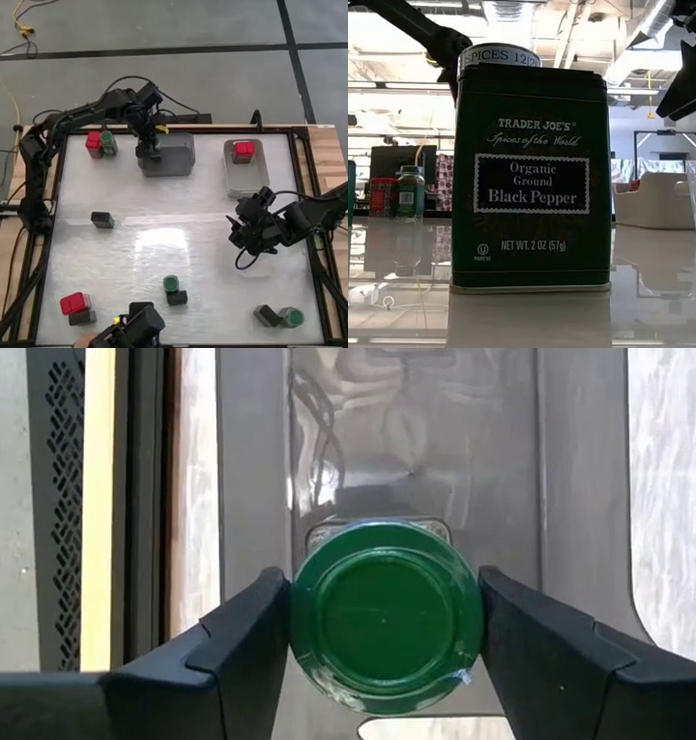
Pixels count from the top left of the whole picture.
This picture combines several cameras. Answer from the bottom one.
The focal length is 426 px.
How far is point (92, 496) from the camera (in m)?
0.20
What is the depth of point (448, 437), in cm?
20.6
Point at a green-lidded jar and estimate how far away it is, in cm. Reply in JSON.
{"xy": [387, 611], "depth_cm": 9.3}
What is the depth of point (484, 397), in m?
0.21
